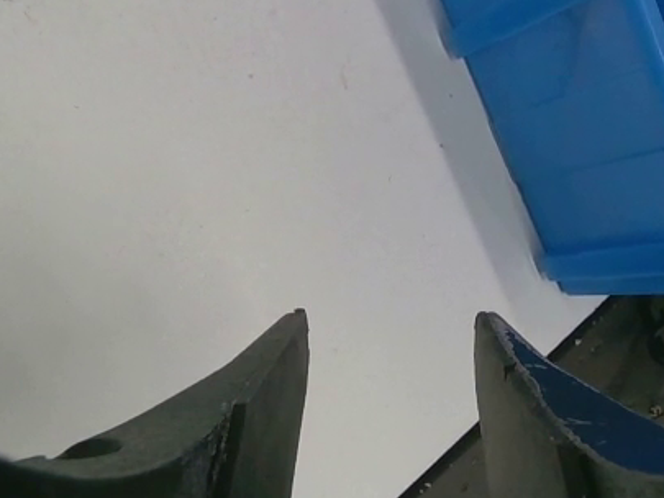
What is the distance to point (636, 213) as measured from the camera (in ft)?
0.988

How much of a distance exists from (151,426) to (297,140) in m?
0.217

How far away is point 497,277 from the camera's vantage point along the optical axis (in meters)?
0.347

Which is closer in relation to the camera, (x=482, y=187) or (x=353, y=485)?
(x=353, y=485)

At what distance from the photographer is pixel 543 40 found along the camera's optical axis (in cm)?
30.1

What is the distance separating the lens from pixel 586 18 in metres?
0.275

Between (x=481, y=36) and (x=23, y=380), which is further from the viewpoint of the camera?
(x=481, y=36)

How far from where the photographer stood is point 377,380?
11.80 inches

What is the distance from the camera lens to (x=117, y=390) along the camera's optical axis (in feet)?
0.793

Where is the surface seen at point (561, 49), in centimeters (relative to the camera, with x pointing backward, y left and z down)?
(-29.5, -10.9, -9.5)

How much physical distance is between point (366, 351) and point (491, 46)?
0.170 m

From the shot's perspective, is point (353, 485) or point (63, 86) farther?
point (353, 485)

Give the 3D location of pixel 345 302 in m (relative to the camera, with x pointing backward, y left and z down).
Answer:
(-0.295, -0.007, 0.024)

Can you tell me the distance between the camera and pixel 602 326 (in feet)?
1.271

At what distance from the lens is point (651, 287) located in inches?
12.39

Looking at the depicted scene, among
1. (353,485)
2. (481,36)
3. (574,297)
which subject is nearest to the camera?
(353,485)

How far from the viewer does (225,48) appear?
277mm

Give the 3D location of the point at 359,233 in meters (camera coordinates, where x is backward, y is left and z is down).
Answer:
(-0.303, -0.014, -0.007)

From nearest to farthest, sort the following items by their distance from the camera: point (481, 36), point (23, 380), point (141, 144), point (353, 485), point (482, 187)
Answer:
point (23, 380) < point (141, 144) < point (353, 485) < point (481, 36) < point (482, 187)

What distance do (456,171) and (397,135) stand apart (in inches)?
1.63

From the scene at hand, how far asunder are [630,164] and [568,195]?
4.6 centimetres

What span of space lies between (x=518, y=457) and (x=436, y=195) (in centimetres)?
24.3

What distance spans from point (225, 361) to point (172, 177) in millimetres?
76
